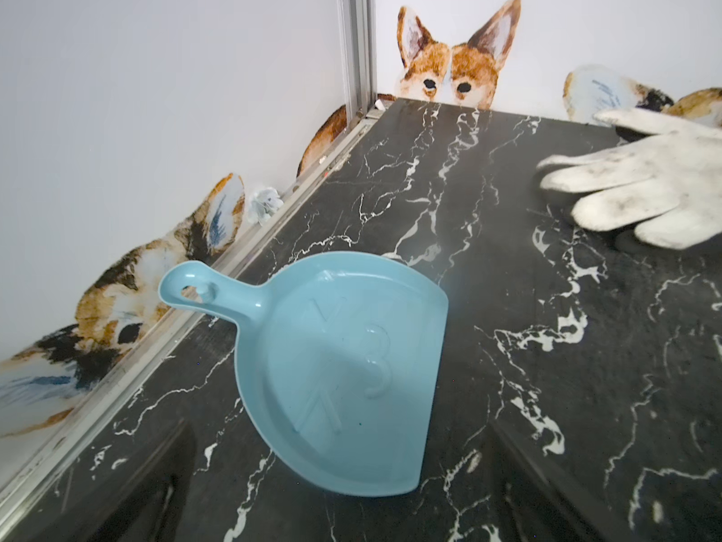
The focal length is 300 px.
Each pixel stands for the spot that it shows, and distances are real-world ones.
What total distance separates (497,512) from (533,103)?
44.6 cm

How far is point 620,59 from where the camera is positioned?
337 millimetres

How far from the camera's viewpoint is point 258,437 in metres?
0.184

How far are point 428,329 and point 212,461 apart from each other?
0.157 metres

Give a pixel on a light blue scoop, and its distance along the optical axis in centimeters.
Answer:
(338, 366), 20.5 centimeters

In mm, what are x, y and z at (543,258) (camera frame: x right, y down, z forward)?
(145, -10, 252)

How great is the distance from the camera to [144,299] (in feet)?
0.895

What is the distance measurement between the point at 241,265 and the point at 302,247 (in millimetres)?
67

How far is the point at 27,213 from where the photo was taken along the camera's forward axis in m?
0.185

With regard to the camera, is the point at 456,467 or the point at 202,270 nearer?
the point at 456,467

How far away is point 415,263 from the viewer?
0.258 meters

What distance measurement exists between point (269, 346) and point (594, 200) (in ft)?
0.880

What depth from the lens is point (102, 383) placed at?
0.252 m

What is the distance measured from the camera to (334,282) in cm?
24.7

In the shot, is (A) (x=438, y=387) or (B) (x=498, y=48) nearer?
(A) (x=438, y=387)

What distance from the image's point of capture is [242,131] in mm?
319

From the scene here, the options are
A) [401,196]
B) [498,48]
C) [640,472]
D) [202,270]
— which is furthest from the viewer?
[498,48]

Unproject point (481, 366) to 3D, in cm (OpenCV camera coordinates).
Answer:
(7.7, 5.8, 20.3)
